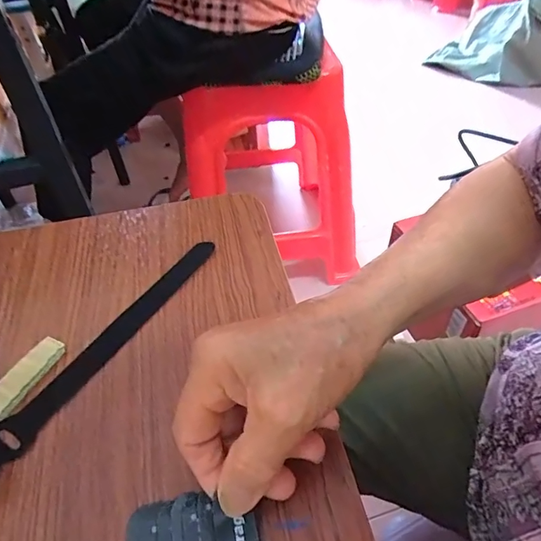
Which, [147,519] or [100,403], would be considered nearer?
[147,519]

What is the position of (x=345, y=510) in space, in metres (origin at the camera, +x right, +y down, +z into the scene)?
(0.037, 0.119, 0.214)

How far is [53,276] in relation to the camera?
0.341m

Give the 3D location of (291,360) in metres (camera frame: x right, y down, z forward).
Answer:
(0.009, 0.039, 0.187)

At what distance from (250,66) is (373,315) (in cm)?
65.0

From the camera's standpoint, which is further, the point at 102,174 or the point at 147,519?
the point at 102,174

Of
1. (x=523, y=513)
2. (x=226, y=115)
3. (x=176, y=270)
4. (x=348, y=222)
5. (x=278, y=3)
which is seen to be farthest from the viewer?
(x=348, y=222)

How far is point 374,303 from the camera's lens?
0.675 feet

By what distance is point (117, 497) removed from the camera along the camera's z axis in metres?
0.223

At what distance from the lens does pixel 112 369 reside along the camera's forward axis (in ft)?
0.911

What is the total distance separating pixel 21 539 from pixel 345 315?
0.646ft

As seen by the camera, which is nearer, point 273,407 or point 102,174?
point 273,407

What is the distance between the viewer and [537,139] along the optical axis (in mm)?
281

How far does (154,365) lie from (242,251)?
0.119 meters

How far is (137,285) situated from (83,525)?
0.537 feet

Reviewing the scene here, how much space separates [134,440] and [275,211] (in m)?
1.207

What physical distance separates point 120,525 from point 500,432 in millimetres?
250

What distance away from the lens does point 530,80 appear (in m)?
1.609

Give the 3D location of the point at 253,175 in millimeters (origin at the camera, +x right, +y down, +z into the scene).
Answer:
(-52, -280, 1302)

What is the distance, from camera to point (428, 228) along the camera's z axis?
0.857 feet

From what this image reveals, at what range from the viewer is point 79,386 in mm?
273

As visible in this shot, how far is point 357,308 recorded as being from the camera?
0.663 ft

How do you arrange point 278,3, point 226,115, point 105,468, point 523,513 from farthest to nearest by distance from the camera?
1. point 226,115
2. point 278,3
3. point 523,513
4. point 105,468
